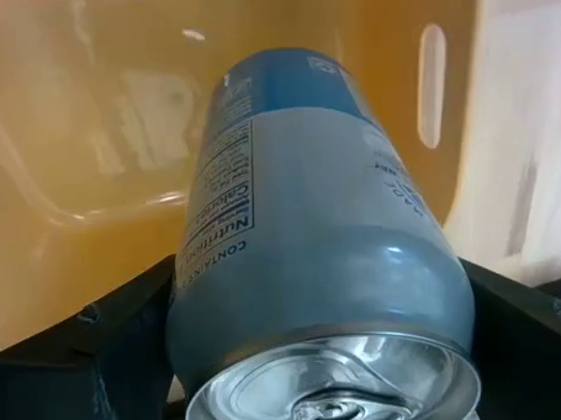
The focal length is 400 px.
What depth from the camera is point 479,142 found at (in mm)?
253

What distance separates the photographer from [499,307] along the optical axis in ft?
0.251

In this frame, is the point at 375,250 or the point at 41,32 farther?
the point at 41,32

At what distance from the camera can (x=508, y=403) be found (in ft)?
0.247

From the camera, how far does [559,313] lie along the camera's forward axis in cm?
7.0

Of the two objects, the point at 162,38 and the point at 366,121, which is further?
the point at 162,38

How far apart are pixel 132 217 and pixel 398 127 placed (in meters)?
0.148

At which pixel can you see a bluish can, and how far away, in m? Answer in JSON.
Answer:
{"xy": [319, 245], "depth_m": 0.071}

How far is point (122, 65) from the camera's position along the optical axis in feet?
0.599

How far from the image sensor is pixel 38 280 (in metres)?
0.189

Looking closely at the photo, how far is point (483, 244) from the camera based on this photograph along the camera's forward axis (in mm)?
309

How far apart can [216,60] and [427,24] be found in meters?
0.096

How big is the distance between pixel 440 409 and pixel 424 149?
0.361 ft

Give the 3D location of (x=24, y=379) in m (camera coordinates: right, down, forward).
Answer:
(-0.029, 0.019, 0.045)

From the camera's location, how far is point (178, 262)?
88 mm

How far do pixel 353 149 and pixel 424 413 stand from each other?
5.9 cm

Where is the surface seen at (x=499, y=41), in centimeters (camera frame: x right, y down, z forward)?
(12.0, -9.3, 21.7)
